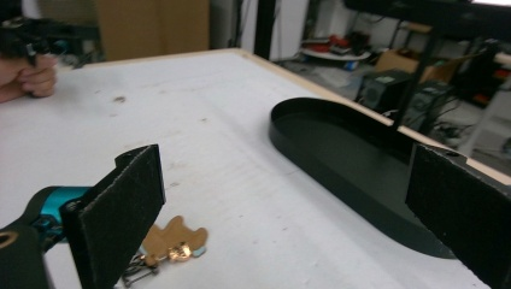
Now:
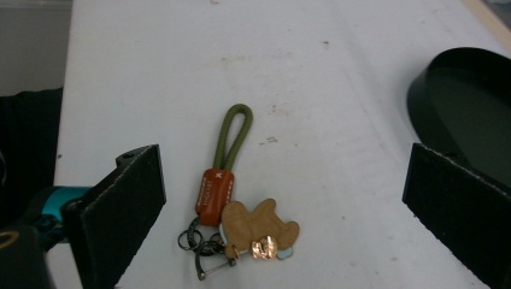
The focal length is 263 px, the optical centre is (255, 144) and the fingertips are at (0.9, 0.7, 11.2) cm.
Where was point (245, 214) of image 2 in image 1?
[159, 232]
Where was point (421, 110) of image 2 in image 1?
[280, 140]
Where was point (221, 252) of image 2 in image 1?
[142, 264]
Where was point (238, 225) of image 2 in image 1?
[154, 240]
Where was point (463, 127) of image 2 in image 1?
[311, 142]
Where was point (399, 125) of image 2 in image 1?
[267, 152]
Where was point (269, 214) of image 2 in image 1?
[179, 227]
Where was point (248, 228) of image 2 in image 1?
[163, 240]
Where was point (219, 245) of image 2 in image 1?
[141, 260]
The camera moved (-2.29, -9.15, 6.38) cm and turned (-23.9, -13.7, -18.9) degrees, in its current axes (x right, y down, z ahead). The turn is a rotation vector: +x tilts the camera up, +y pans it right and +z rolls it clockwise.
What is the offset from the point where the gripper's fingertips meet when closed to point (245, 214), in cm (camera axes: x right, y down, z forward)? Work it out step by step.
Same point in image 1: (159, 232)
Lens distortion: small
Corrected for the turn = (159, 232) rotated by (23.9, 13.7, 18.9) degrees = (223, 96)
Disparity in y = 96 − 214 = -118 px
Pixels from centre = 96 − 144 = -48 px
Depth = (focal length × move down − pixels from centre × move ahead) / disparity = (263 × (-9.15) − (-48) × 6.38) / (-118) = (-2406.45 − (-306.24)) / (-118) = -2100.21 / (-118) = 17.8 cm
Right of the camera = (x − centre x) × depth / focal length = (245 − 255) × 17.8 / 263 = -0.7 cm
Down from the camera = (y − centre y) × depth / focal length = (214 − 144) × 17.8 / 263 = 4.7 cm
Offset = (right, down, depth) − fingertips = (-0.7, 4.7, 17.8) − (0.9, 0.7, 11.2) = (-1.6, 4.0, 6.6) cm
Between the fingers? no
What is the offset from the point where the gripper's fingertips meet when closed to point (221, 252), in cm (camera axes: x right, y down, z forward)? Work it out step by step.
Same point in image 1: (142, 264)
Lens distortion: small
Corrected for the turn = (142, 264) rotated by (23.9, 13.7, 18.9) degrees = (204, 117)
Disparity in y = 117 − 252 = -135 px
Pixels from centre = 117 − 144 = -27 px
Depth = (focal length × move down − pixels from centre × move ahead) / disparity = (263 × (-9.15) − (-27) × 6.38) / (-135) = (-2406.45 − (-172.26)) / (-135) = -2234.19 / (-135) = 16.5 cm
Right of the camera = (x − centre x) × depth / focal length = (221 − 255) × 16.5 / 263 = -2.1 cm
Down from the camera = (y − centre y) × depth / focal length = (252 − 144) × 16.5 / 263 = 6.8 cm
Offset = (right, down, depth) − fingertips = (-2.1, 6.8, 16.5) − (0.9, 0.7, 11.2) = (-3.0, 6.1, 5.3) cm
Between the fingers? no
